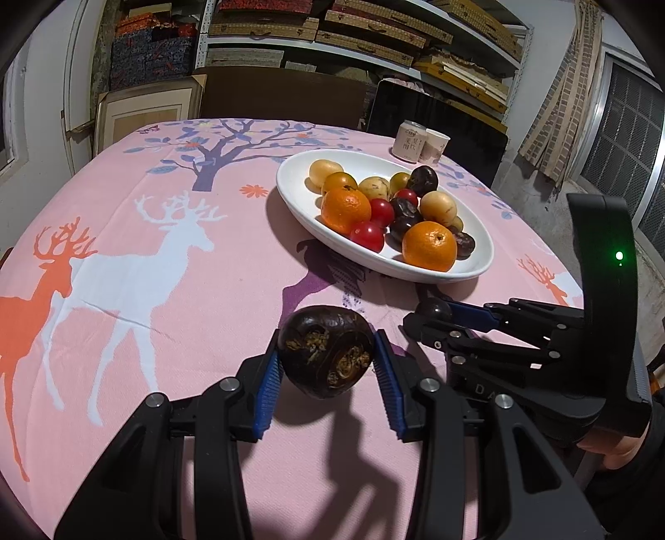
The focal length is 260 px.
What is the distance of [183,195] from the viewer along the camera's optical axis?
24.1 cm

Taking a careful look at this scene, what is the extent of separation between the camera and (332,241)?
7.53 inches

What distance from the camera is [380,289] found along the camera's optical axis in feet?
0.682

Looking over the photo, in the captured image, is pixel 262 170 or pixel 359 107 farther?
pixel 359 107

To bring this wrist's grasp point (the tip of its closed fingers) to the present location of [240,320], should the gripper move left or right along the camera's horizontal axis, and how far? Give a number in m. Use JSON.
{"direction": "left", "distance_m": 0.058}

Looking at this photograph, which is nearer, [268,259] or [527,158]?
[268,259]

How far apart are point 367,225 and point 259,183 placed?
162mm

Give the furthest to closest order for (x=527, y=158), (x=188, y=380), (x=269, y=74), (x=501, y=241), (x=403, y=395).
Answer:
(x=527, y=158) → (x=269, y=74) → (x=501, y=241) → (x=188, y=380) → (x=403, y=395)

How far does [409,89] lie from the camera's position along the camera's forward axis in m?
1.022

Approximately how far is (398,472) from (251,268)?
0.173 metres

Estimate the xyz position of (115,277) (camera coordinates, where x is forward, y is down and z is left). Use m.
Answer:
(0.146, 0.003, 0.163)

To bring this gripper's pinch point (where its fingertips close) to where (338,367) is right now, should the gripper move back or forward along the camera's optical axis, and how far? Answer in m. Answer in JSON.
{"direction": "back", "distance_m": 0.031}

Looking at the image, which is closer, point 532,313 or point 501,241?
point 532,313

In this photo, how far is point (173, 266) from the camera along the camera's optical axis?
17.2 centimetres

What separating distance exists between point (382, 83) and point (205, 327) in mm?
1349

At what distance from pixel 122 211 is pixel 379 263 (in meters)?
0.259

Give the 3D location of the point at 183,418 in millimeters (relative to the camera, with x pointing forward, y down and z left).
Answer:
(61, 46, 46)

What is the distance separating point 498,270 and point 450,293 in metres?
0.122

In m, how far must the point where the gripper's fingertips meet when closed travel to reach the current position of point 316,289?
0.068

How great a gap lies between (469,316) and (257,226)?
0.197 m

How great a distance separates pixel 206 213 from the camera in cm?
22.7

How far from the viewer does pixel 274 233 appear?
228 millimetres

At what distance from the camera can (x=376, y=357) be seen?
0.347 feet

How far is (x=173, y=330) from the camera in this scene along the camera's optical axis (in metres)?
0.137

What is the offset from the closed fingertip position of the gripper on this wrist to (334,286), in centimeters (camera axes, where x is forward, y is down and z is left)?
(7.0, -2.5, -0.5)

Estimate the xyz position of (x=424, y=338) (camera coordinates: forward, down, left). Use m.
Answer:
(0.153, 0.042, -0.062)

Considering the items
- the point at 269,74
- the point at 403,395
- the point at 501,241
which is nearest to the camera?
the point at 403,395
